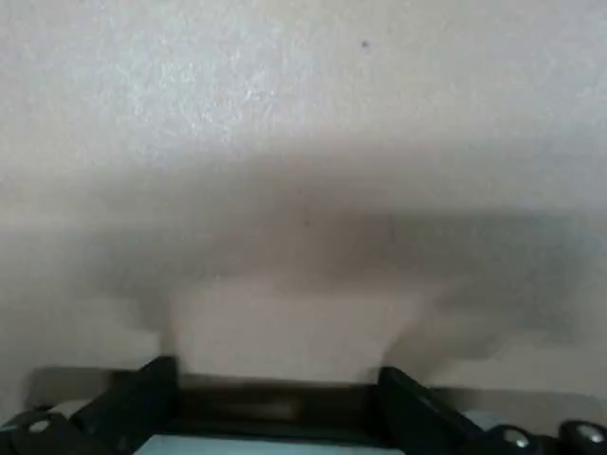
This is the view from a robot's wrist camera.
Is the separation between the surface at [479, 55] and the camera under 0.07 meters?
no
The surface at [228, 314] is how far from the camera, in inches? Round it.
5 inches
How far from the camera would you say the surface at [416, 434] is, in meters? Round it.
0.08 meters
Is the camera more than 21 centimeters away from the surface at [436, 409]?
no
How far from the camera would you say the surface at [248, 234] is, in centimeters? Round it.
12 centimeters
